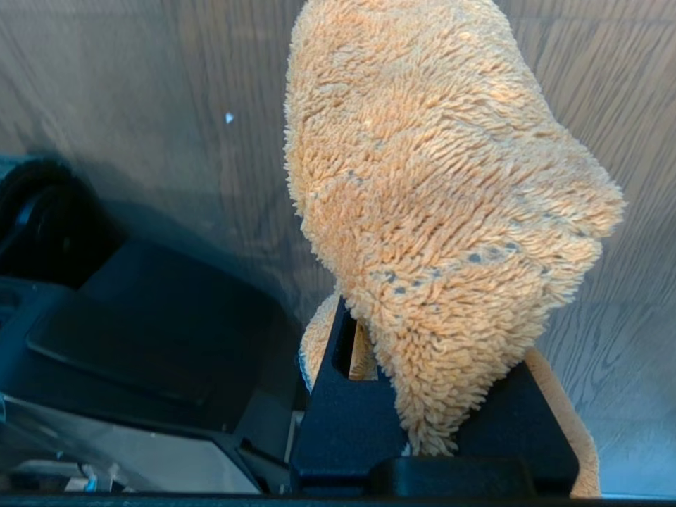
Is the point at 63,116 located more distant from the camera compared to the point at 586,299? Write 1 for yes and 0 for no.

0

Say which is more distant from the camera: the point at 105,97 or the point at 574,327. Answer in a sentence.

I'd go with the point at 574,327.

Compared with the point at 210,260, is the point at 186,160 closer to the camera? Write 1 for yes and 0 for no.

1

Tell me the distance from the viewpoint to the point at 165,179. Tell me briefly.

18.2 inches from the camera.

